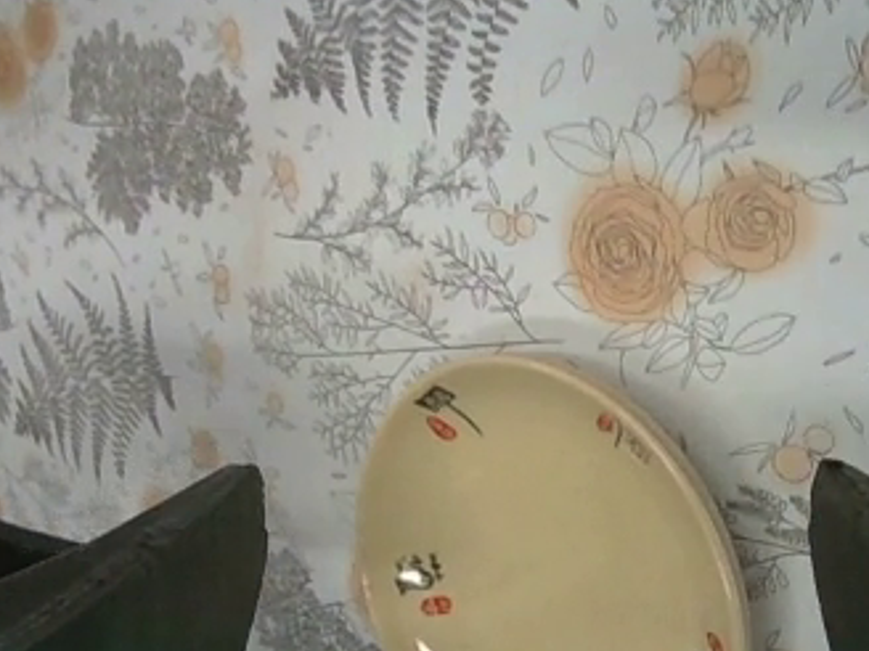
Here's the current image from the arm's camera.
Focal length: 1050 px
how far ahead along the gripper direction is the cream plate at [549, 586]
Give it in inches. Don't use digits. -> Three inches
